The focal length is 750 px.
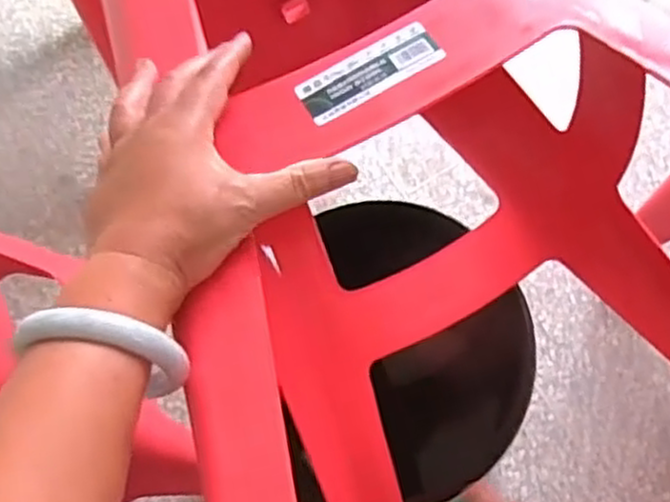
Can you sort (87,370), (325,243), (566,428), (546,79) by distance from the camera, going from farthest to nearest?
(566,428)
(325,243)
(546,79)
(87,370)

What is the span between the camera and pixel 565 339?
40.14 inches

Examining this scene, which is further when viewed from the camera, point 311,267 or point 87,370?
point 311,267

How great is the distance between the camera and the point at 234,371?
1.185ft

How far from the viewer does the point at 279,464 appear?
1.089 feet

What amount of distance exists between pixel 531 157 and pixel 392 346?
223 mm

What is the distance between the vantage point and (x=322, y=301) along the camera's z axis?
0.72 meters

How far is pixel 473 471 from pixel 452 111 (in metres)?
0.35

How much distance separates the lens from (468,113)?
0.74m

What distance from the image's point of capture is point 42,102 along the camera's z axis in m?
1.29

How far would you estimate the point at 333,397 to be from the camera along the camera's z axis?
683 mm

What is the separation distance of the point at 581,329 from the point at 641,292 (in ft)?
1.27

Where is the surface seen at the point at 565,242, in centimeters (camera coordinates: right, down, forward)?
(21.8, -0.8, 68.4)

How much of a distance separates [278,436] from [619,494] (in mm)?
753

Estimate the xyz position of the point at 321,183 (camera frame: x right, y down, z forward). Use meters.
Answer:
(-0.006, -0.035, 0.390)

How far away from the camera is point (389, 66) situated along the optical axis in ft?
1.40

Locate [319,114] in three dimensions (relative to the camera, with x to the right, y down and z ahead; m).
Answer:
(-0.007, -0.078, 0.424)

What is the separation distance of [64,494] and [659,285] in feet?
1.72

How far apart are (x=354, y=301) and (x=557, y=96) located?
271mm

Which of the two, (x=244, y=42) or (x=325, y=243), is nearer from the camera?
(x=244, y=42)

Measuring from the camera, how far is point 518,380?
0.69m

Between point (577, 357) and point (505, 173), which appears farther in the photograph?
point (577, 357)

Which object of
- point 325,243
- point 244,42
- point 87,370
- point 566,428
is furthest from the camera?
point 566,428
